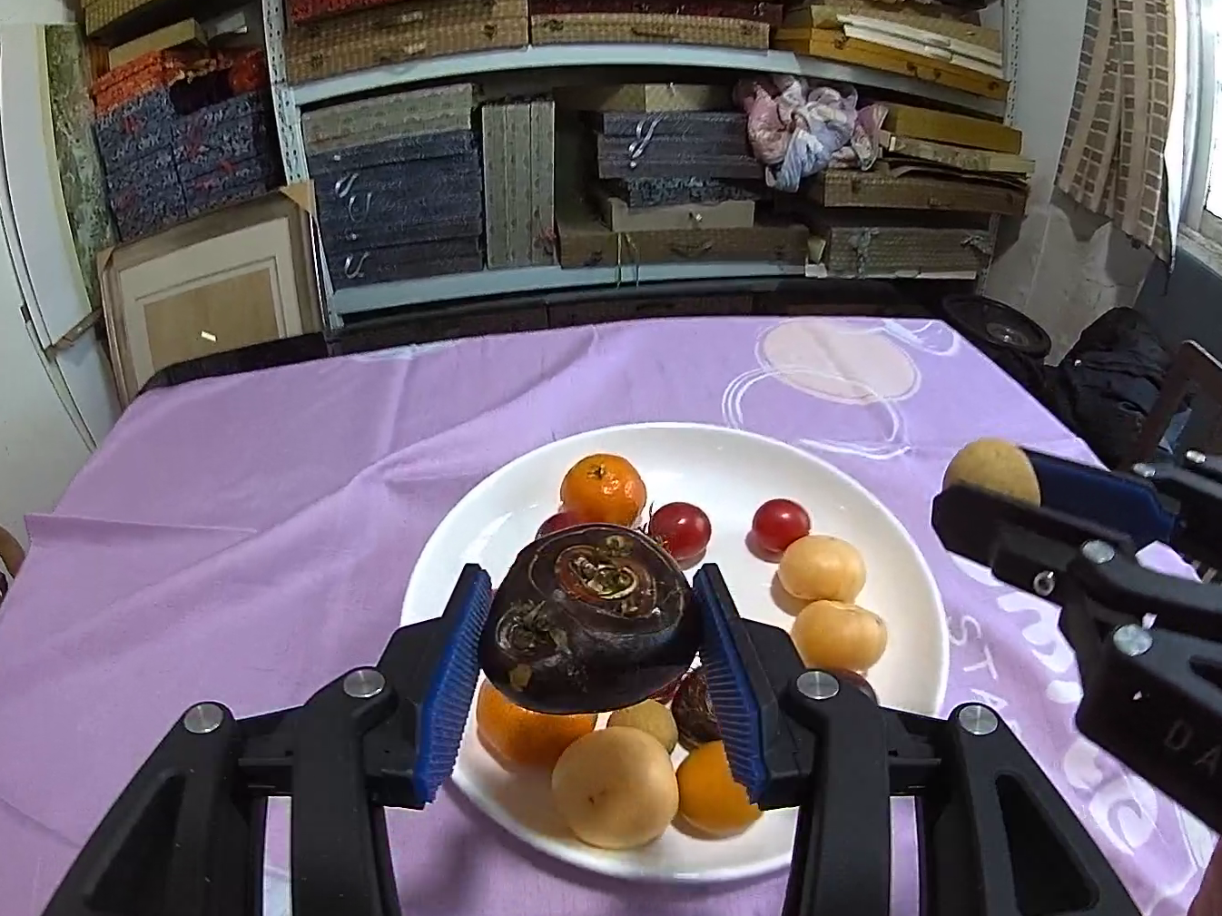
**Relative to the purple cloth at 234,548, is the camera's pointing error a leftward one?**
No

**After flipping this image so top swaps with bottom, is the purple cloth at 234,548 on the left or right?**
Left

